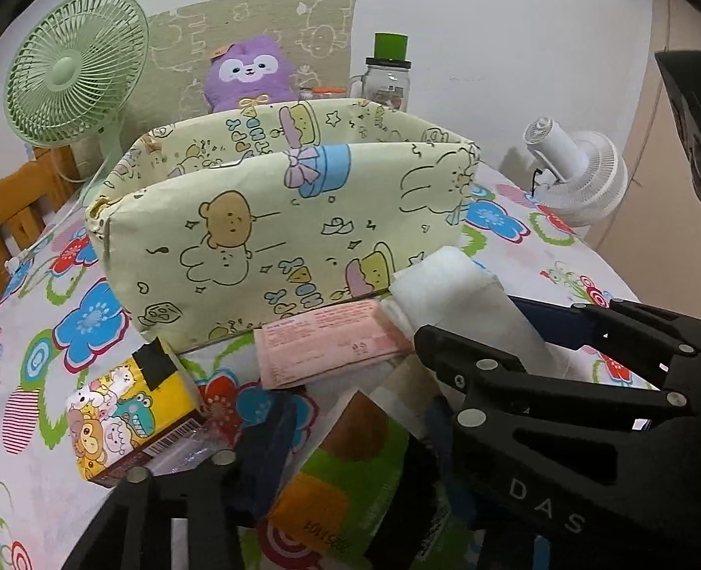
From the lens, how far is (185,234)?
0.106 m

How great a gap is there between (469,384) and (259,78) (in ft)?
1.563

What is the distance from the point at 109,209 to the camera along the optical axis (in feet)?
0.288

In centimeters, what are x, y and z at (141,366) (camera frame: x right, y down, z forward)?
(-10.4, 3.7, 12.1)

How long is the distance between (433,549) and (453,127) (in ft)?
2.474

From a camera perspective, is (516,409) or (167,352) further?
(167,352)

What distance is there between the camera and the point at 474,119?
24.50 inches

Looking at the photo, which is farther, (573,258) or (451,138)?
(573,258)

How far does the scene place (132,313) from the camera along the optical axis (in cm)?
12.0

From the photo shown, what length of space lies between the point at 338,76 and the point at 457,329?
0.559 m

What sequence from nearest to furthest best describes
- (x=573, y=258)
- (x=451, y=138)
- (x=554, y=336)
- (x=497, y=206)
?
(x=554, y=336)
(x=451, y=138)
(x=573, y=258)
(x=497, y=206)

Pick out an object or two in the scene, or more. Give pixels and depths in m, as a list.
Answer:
- yellow cartoon pack (126,410): 0.103 m
- pink flat pack (326,341): 0.156 m
- pale yellow cartoon-print fabric box (276,230): 0.125 m

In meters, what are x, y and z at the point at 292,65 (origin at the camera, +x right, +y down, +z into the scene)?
(-0.108, -0.407, 0.449)

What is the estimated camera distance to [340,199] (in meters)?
0.129

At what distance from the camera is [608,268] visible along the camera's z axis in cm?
25.1

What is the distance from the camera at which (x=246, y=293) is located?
14.2 centimetres

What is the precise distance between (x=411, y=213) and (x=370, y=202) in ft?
0.095

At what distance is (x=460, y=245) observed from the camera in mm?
244
